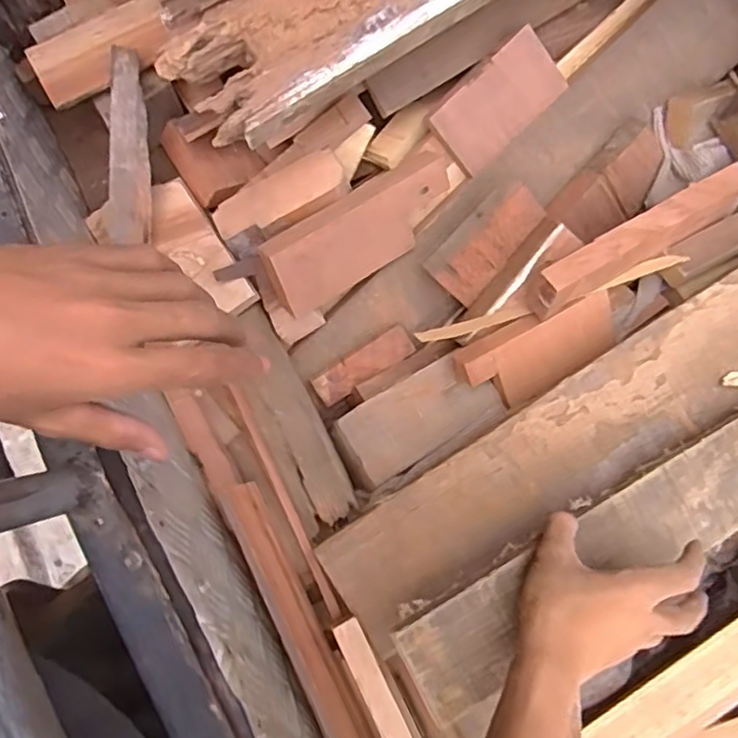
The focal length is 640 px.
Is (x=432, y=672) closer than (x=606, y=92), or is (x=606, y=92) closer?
(x=432, y=672)

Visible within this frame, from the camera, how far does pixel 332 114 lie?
628 mm

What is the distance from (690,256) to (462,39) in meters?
0.31

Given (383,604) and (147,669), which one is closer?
(147,669)

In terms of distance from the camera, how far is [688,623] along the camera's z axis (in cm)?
44.9

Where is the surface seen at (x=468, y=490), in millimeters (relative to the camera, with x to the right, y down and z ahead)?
(85, 105, 557)

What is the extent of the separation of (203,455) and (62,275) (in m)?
0.35

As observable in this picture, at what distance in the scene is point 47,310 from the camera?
0.841 feet

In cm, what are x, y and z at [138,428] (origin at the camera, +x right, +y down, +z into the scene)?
(-10.8, 2.8, 30.0)

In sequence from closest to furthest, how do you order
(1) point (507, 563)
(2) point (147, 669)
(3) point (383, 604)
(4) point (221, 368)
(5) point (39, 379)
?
(5) point (39, 379) < (4) point (221, 368) < (2) point (147, 669) < (1) point (507, 563) < (3) point (383, 604)

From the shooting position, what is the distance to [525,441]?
22.49 inches

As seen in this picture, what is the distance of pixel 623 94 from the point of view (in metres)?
0.66

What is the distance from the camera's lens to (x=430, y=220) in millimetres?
661

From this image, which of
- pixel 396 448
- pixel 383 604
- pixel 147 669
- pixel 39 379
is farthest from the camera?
pixel 396 448

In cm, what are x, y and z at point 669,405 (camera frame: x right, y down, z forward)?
(26.9, 3.3, 58.0)

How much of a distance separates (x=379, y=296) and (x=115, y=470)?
0.32m

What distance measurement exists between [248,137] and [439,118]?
21.2 cm

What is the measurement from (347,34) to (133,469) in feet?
1.26

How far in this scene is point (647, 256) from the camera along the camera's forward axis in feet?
2.06

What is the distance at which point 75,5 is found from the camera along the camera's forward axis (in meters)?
0.61

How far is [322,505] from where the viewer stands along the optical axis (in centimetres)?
59.1

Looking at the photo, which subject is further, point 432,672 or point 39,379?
point 432,672

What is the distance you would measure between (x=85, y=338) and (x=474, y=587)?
0.33 meters
